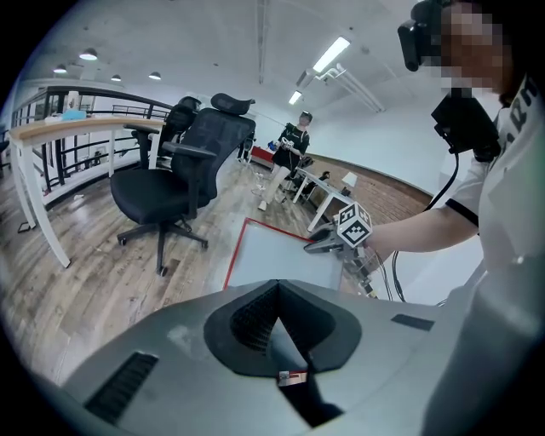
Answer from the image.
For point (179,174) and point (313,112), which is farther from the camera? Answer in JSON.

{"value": "point (313,112)"}

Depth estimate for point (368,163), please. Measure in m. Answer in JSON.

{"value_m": 2.01}

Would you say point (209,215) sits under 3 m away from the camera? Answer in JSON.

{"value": true}

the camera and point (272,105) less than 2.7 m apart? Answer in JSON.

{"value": false}

